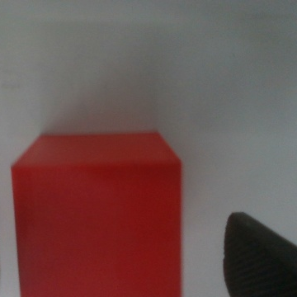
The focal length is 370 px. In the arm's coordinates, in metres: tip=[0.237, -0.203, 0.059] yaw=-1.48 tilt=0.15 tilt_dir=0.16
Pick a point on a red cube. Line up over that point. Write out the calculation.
Red cube: at (96, 215)
Spot straight below the gripper: (115, 240)
Offset right in the image ≈ -0.006 m
Offset up in the image ≈ 0.010 m
Image right, in the arm's axes = (cos(yaw), sin(yaw)) = (cos(-1.48), sin(-1.48)) = (0.091, -0.996)
Image up, in the arm's axes = (-sin(yaw), cos(yaw)) = (0.996, 0.091)
Move = offset right × image right + offset up × image up = -0.006 × (0.091, -0.996) + 0.010 × (0.996, 0.091) = (0.009, 0.007) m
New position = tip + move = (0.237, -0.203) + (0.009, 0.007) = (0.246, -0.196) m
Length of the move = √(0.009² + 0.007²) = 0.011 m
Lined up before the move (within 0.02 m)? 0.011 < 0.02, so yes
